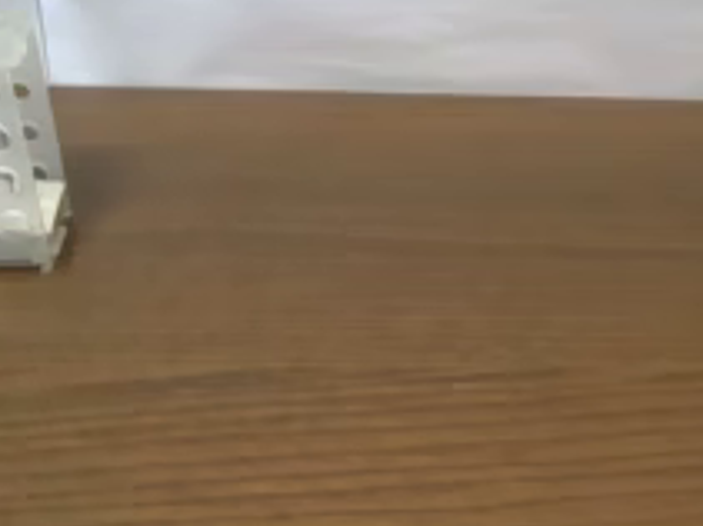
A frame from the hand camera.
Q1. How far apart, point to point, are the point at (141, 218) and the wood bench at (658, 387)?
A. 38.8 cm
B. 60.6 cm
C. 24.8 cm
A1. C.

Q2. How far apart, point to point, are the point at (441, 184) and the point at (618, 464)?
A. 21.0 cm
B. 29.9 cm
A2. A.

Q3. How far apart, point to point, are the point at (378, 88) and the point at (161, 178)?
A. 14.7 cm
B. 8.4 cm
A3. A.

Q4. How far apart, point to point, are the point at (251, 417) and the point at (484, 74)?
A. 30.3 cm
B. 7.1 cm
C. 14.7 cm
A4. A.

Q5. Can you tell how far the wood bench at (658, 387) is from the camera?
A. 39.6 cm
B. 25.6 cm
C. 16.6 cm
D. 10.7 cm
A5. A.

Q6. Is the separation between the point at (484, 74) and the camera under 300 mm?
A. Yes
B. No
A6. B.

